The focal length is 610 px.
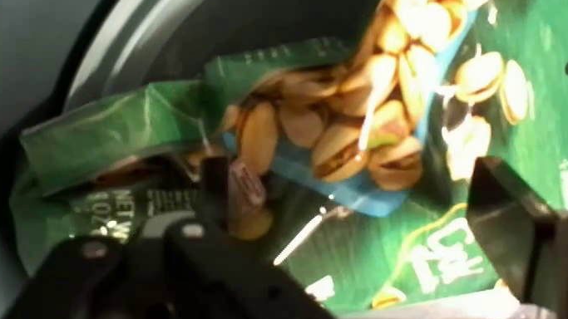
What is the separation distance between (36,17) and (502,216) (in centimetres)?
12.8

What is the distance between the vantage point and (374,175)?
153 mm

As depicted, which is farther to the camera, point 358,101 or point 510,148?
point 510,148

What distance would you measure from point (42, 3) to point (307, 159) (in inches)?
3.07

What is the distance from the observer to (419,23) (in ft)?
0.498

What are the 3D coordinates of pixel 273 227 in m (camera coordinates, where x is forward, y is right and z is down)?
(0.151, -0.003, 0.017)

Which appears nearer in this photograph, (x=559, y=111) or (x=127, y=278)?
(x=127, y=278)

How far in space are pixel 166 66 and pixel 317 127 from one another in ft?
0.171

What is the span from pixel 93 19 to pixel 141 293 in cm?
9.0

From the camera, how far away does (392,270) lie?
6.45 inches

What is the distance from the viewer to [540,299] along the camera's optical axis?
0.139 m

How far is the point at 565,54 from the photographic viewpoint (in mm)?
183

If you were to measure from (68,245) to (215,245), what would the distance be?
1.08 inches

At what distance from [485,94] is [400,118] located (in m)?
0.032

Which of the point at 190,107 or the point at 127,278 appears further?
the point at 190,107

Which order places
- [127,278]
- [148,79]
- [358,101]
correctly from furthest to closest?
[148,79] > [358,101] > [127,278]

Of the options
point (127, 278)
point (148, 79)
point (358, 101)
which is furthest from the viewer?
point (148, 79)

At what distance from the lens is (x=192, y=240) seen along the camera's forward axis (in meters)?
0.119

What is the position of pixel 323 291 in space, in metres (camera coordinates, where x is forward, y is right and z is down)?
(0.157, 0.010, 0.033)

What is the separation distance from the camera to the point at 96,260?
0.110 m

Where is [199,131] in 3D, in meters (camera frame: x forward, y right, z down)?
(0.157, -0.022, -0.007)

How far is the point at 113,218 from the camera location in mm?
153

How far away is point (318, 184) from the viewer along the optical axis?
0.494 feet
